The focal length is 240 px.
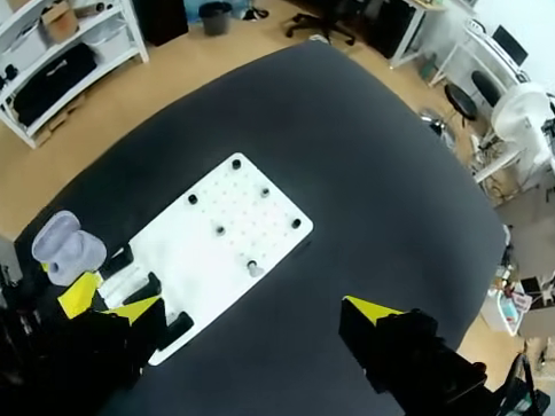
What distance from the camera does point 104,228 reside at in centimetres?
30.4

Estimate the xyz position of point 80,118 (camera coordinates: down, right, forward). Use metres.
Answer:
(-0.672, -1.400, 1.237)

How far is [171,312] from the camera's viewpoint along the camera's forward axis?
272 mm

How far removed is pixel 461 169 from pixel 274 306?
479mm

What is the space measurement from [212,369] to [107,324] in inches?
10.45

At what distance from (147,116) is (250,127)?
1.244 m

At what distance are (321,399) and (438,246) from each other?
1.003ft

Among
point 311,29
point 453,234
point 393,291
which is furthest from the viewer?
point 311,29

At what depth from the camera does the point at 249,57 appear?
151.5 centimetres

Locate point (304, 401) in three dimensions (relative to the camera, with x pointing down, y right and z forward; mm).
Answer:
(261, 42, 251)

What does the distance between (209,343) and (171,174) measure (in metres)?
0.249

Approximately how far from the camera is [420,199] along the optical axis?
0.374 meters

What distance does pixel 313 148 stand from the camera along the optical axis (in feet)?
1.252

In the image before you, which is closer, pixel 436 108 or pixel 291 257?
pixel 291 257

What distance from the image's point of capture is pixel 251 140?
1.234 feet

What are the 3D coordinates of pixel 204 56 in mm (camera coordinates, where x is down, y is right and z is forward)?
(-1136, -519, 1495)

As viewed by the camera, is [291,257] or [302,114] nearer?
[291,257]

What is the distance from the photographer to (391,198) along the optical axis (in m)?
0.367

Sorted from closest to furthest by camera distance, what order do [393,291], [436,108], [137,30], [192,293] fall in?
[192,293], [393,291], [137,30], [436,108]

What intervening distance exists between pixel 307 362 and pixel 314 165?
0.287 meters

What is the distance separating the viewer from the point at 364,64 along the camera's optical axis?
1.638 m

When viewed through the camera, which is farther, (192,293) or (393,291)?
(393,291)

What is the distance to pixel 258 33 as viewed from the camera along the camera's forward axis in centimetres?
165.3
